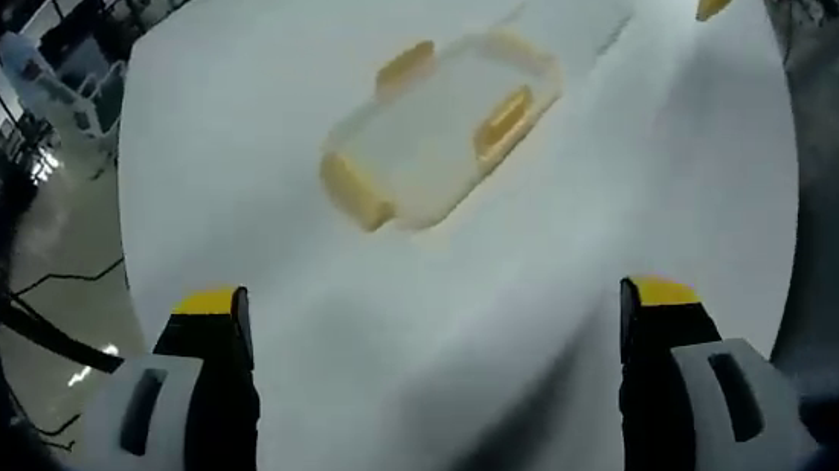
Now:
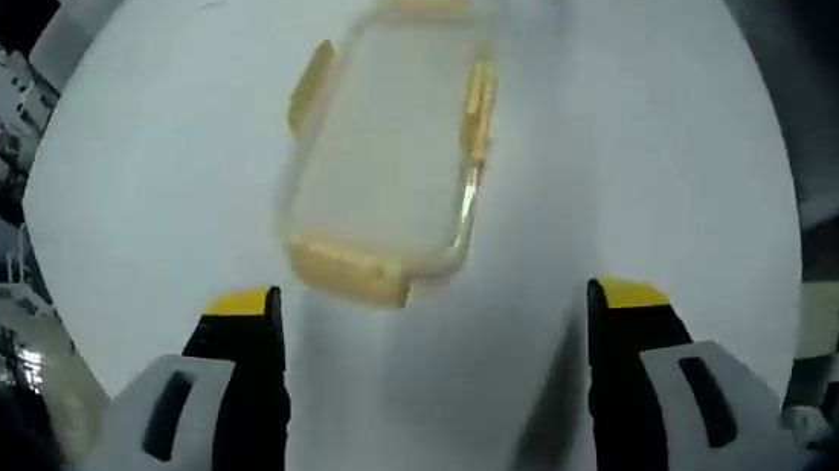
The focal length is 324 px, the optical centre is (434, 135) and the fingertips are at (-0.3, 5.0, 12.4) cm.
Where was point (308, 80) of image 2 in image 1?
[401, 62]
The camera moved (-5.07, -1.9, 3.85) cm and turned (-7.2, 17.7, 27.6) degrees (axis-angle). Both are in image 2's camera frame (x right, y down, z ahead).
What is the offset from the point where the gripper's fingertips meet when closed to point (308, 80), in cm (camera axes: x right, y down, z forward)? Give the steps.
Same point in image 1: (401, 62)
Lens distortion: too large to triangulate
Depth by eye ≈ 17.3 cm
Right of the camera ≈ -7.2 cm
Down from the camera ≈ -3.2 cm
Offset = (right, down, depth) - fingertips = (-7.2, -3.2, 17.3) - (-0.3, 5.0, 12.4) = (-6.9, -8.2, 4.9) cm
Would closing now pinch that exact spot? no
